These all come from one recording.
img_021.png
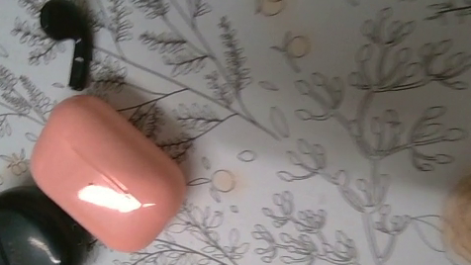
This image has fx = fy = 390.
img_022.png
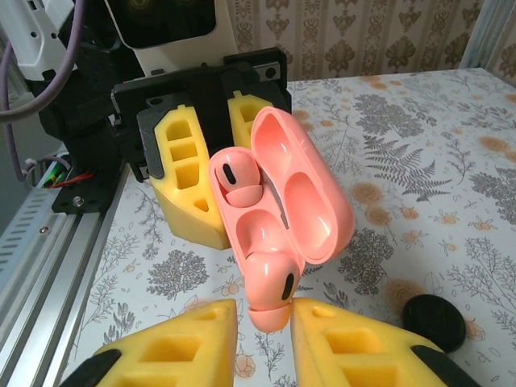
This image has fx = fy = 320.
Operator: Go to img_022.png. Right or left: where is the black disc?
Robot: Right
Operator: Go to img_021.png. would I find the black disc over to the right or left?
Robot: Left
